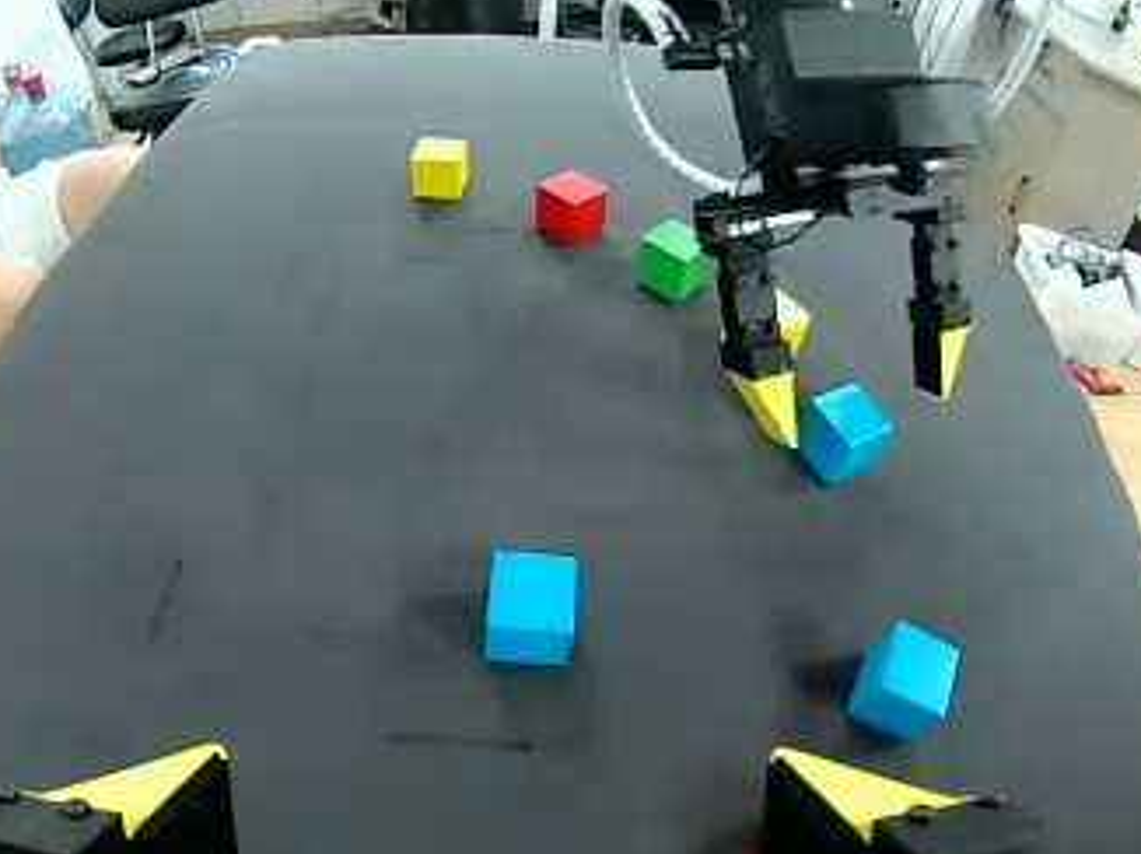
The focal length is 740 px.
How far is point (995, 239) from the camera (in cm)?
45.7
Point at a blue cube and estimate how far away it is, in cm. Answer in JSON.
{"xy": [537, 582], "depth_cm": 25.6}
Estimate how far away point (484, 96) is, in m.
0.549
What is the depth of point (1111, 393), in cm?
144.6
